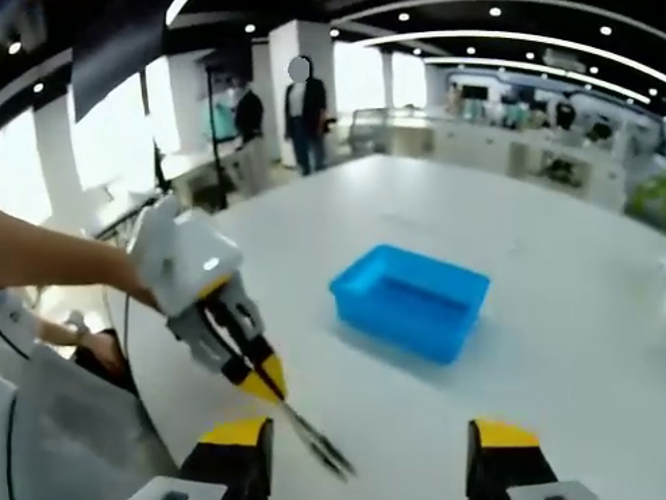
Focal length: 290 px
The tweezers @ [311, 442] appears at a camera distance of 22.6 cm.
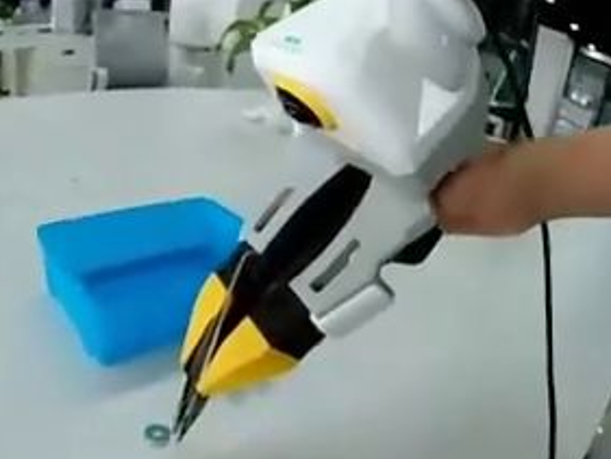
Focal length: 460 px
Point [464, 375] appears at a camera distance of 37.3 cm.
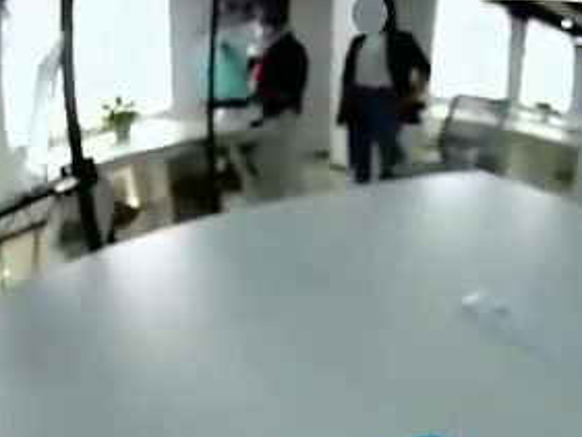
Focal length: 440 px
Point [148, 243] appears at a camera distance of 65.6 cm.
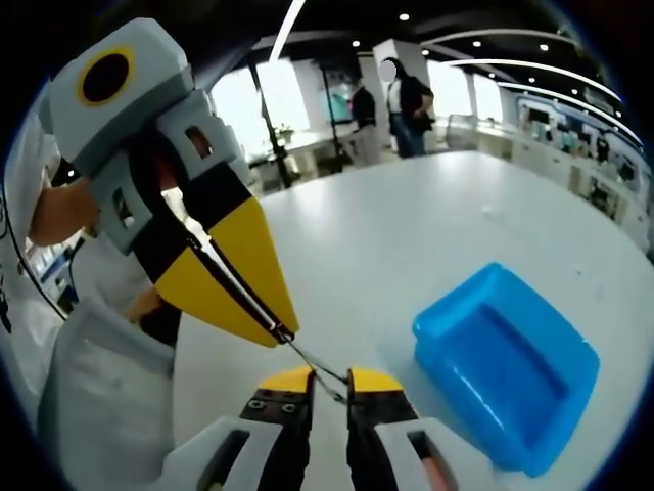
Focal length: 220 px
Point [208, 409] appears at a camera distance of 16.6 cm.
